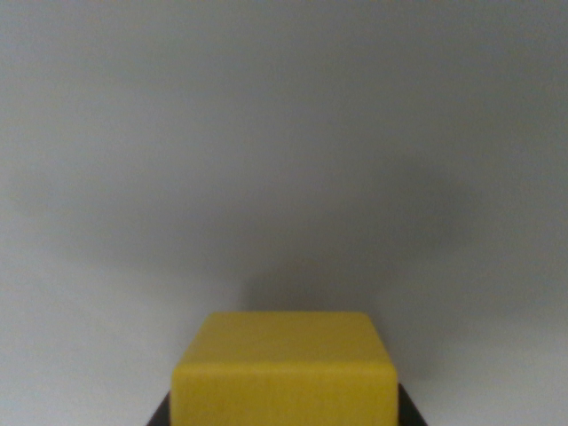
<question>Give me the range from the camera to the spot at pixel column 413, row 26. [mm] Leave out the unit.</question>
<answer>148</answer>
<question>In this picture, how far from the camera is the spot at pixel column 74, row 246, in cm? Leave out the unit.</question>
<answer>15.8</answer>
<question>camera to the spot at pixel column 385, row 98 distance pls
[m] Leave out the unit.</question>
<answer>0.150</answer>
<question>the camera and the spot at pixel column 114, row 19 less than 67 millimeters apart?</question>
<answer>No</answer>
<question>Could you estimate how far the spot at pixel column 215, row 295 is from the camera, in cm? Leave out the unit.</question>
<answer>15.8</answer>
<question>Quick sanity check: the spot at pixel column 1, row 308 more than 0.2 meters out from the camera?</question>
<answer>No</answer>
